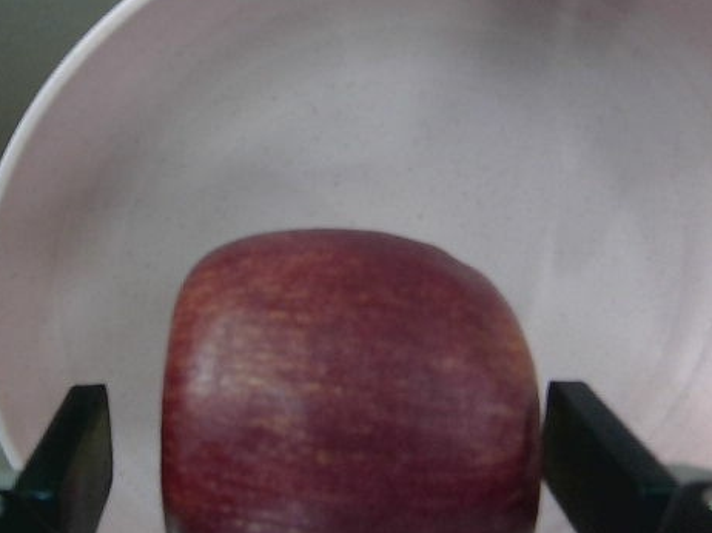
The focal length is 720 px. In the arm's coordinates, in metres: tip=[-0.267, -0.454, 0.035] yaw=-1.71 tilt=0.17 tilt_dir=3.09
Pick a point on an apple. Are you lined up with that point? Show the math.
Apple: pixel (349, 413)
Where the gripper would land: (324, 401)
Offset right in the image: about 0.001 m
Offset up in the image: about 0.026 m
Image right, in the arm's axes = (cos(yaw), sin(yaw)) = (cos(-1.71), sin(-1.71)) = (-0.139, -0.990)
Image up, in the arm's axes = (-sin(yaw), cos(yaw)) = (0.990, -0.139)
Move = offset right * image right + offset up * image up = 0.001 * (-0.139, -0.990) + 0.026 * (0.990, -0.139) = (0.026, -0.005) m
Target = tip + move = (-0.267, -0.454) + (0.026, -0.005) = (-0.241, -0.459) m
Distance to move = sqrt(0.026^2 + (-0.005)^2) = 0.026 m
Lined up (within 0.02 m)? 0.026 >= 0.02, so no
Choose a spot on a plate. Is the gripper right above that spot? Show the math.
Plate: pixel (384, 60)
Where the gripper would land: (324, 401)
Offset right in the image: about 0.014 m
Offset up in the image: about 0.071 m
Image right, in the arm's axes = (cos(yaw), sin(yaw)) = (cos(-1.71), sin(-1.71)) = (-0.139, -0.990)
Image up, in the arm's axes = (-sin(yaw), cos(yaw)) = (0.990, -0.139)
Move = offset right * image right + offset up * image up = 0.014 * (-0.139, -0.990) + 0.071 * (0.990, -0.139) = (0.068, -0.024) m
Target = tip + move = (-0.267, -0.454) + (0.068, -0.024) = (-0.199, -0.478) m
Distance to move = sqrt(0.068^2 + (-0.024)^2) = 0.072 m
Lined up (within 0.02 m)? 0.072 >= 0.02, so no
